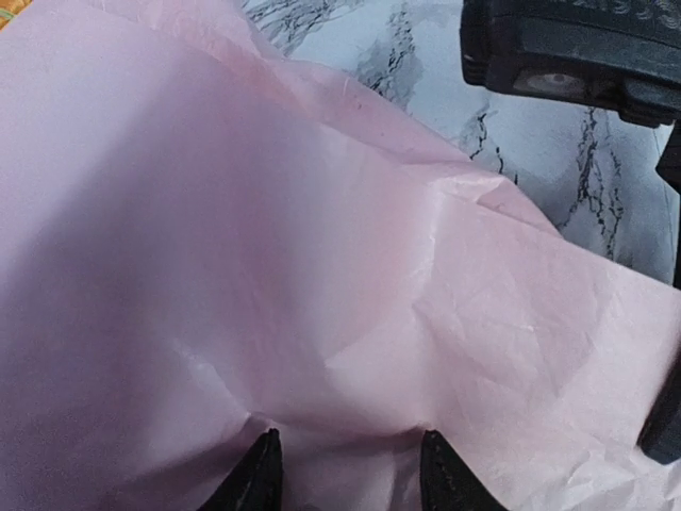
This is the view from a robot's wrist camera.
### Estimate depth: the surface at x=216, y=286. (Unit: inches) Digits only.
4.2

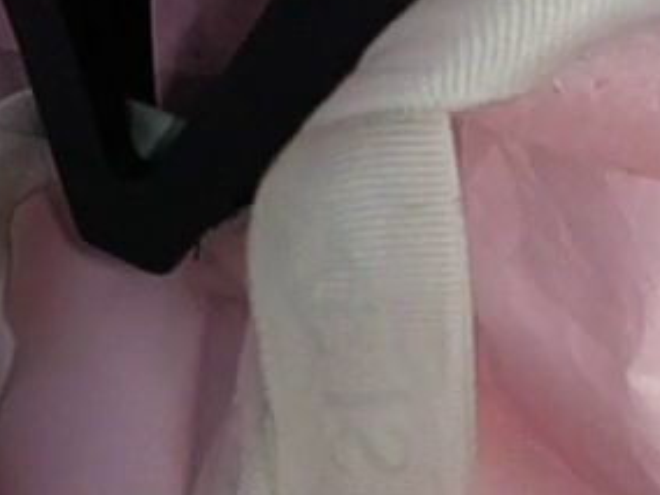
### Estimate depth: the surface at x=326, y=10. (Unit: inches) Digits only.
2.6

